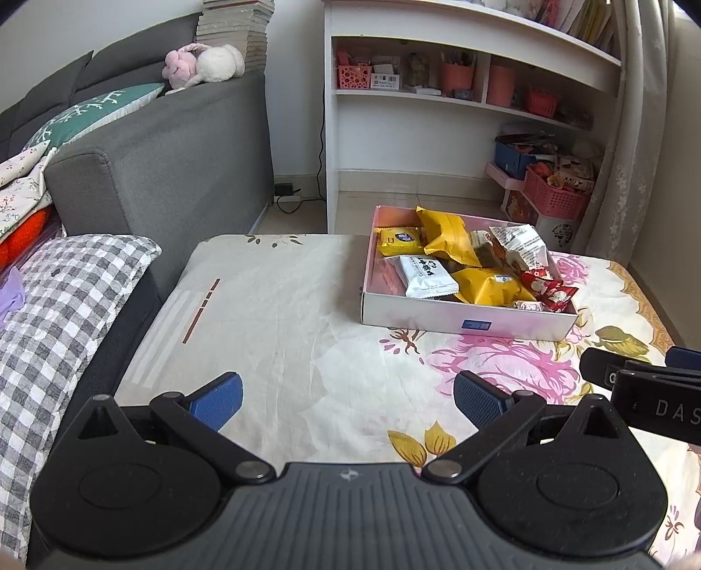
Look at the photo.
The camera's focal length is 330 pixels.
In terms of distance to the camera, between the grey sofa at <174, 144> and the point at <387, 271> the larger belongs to the grey sofa at <174, 144>.
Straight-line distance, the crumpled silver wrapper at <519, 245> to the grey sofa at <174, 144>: 0.566 m.
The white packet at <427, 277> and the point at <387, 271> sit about 0.059 m from each other.
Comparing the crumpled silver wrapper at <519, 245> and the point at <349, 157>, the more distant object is the point at <349, 157>.
